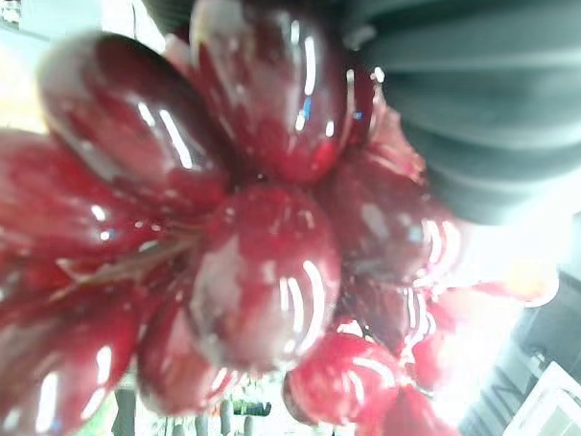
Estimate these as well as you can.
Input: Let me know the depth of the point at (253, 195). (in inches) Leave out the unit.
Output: 2.4
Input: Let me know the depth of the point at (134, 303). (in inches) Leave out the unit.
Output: 2.6
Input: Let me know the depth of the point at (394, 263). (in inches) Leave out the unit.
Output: 2.4
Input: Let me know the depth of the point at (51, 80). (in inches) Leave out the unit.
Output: 2.2
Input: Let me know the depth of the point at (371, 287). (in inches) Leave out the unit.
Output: 3.2
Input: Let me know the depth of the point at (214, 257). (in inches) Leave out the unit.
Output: 2.3
